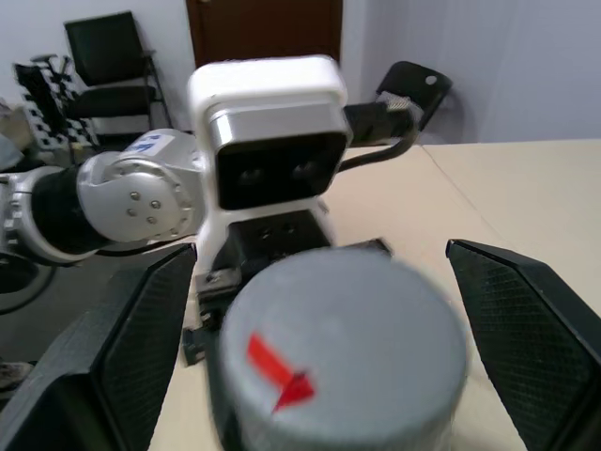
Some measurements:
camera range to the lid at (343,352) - 6.8 cm
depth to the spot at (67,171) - 22.7 cm
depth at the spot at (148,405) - 6.8 cm
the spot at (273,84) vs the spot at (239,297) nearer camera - the spot at (239,297)
